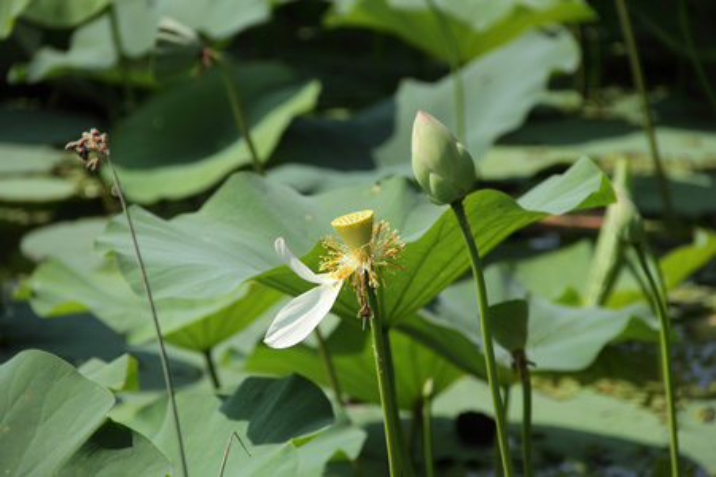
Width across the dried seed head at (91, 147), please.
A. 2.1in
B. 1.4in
B
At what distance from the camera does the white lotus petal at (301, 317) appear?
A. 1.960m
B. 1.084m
B
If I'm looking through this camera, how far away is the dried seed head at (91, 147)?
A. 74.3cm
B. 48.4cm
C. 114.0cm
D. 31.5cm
C
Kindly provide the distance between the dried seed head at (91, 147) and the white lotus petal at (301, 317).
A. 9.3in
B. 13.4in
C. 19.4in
A
